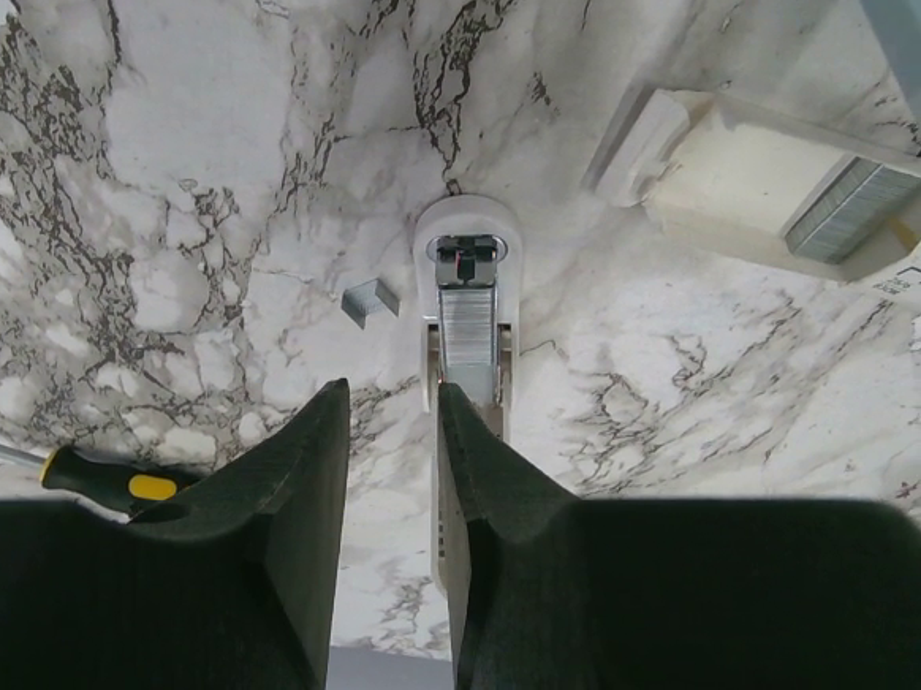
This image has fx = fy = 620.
The yellow-and-black tool handle seen at (122, 488): still ahead of the fingertips after they advance 0.02 metres in the direction they face? yes
